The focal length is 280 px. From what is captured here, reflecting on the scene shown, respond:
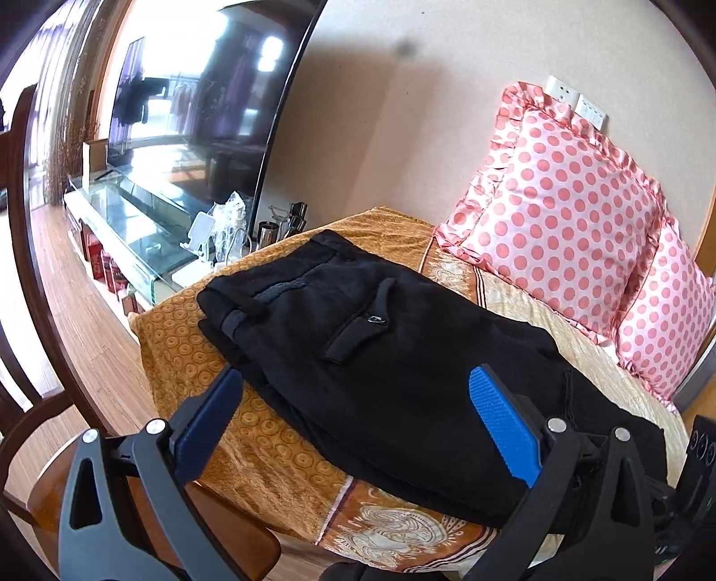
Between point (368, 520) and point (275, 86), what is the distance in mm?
737

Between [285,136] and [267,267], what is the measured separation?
2.163 feet

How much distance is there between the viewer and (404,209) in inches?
26.53

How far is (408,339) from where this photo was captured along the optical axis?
0.202 m

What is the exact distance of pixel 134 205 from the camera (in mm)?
827

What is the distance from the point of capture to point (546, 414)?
0.202m

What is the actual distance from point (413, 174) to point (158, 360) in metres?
0.649

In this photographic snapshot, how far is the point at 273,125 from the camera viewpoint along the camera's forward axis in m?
0.532

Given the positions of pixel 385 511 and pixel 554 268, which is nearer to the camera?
pixel 385 511

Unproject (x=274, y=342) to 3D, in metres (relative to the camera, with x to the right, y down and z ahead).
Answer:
(-0.048, 0.029, 0.151)

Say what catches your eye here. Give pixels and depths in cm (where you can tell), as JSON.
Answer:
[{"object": "TV", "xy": [201, 90], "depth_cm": 54.7}, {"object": "glass stand", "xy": [120, 223]}, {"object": "orange patterned bedspread", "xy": [278, 455], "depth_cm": 13.1}]

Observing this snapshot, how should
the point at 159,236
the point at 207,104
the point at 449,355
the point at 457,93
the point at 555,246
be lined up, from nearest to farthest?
the point at 449,355 → the point at 555,246 → the point at 457,93 → the point at 207,104 → the point at 159,236

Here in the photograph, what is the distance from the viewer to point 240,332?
0.153 meters

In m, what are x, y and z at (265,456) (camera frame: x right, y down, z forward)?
(-0.053, 0.094, 0.130)

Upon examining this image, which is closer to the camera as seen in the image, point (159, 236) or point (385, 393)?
point (385, 393)

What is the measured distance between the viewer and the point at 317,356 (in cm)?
15.4

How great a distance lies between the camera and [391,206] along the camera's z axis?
684 mm

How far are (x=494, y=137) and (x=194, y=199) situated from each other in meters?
0.850
